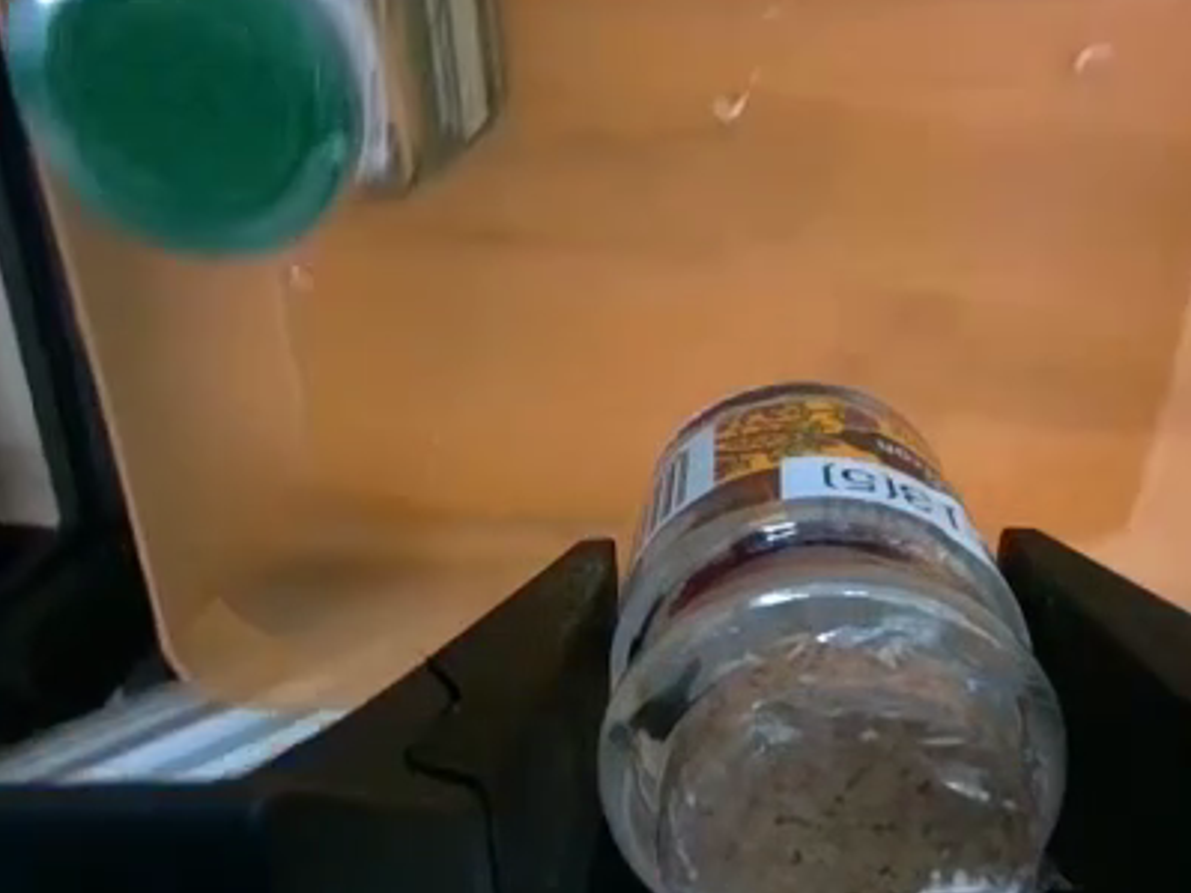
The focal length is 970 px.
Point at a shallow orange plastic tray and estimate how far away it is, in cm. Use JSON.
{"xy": [989, 138], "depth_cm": 22.8}
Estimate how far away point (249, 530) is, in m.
0.255
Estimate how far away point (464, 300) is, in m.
0.249
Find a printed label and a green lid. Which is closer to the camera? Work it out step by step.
Printed label: at (816, 476), depth: about 9.1 cm
Green lid: at (186, 73), depth: about 12.1 cm
Compare the depths: 9.1 < 12.1
Closer to the camera: printed label
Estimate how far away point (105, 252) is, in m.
0.191
